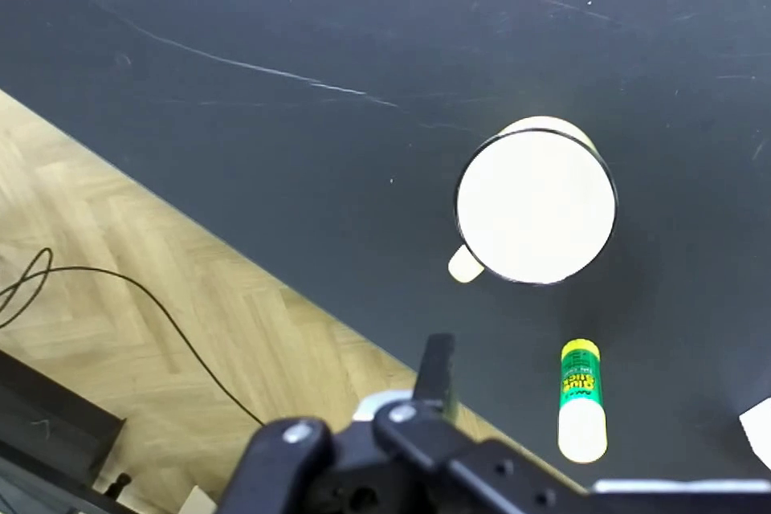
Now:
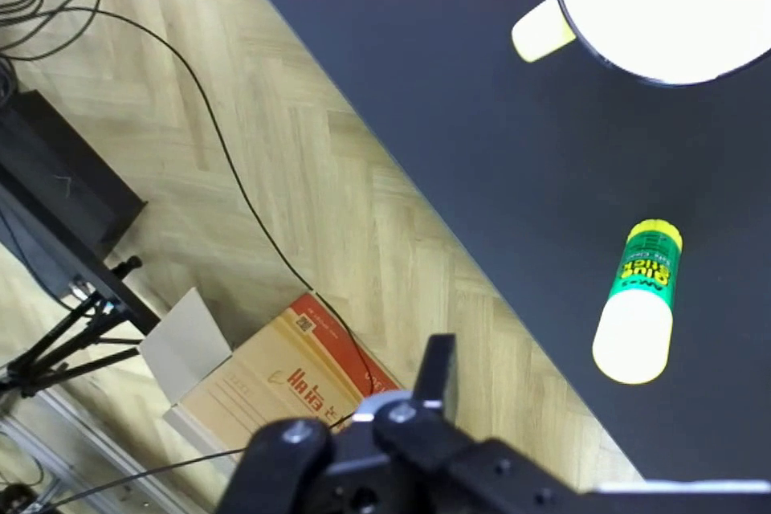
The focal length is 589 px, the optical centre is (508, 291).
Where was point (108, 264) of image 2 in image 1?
[98, 489]
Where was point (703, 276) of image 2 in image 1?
[620, 366]
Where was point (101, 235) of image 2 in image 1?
[89, 463]
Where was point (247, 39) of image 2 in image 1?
[193, 251]
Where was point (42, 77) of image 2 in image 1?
[2, 336]
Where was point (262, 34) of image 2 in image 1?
[205, 243]
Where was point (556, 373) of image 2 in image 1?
hidden
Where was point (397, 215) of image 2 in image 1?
[365, 360]
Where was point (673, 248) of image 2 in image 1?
[592, 358]
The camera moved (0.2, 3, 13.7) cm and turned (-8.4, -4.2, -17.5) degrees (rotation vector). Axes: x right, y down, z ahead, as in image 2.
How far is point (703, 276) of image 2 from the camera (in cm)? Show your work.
Same point in image 1: (620, 366)
Lens distortion: small
Corrected for the turn = (620, 366) rotated by (8.4, 4.2, 17.5) degrees = (648, 318)
Disparity in x = 648 - 703 = -55 px
Pixels from centre = 648 - 508 = 140 px
Depth = (focal length * move right - pixels from centre * move ahead) / disparity = (589 * 0.2 - 140 * 13.7) / (-55) = (117.8 - 1918) / (-55) = -1800.2 / (-55) = 32.7 cm
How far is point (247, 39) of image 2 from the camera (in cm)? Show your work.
Same point in image 1: (193, 251)
Lens distortion: small
Corrected for the turn = (193, 251) rotated by (8.4, 4.2, 17.5) degrees = (276, 80)
Disparity in y = 80 - 39 = 41 px
Pixels from centre = 80 - 291 = -211 px
Depth = (focal length * move down - pixels from centre * move ahead) / disparity = (589 * 3 - (-211) * 13.7) / 41 = (1767 - (-2890.7)) / 41 = 4657.7 / 41 = 113.6 cm
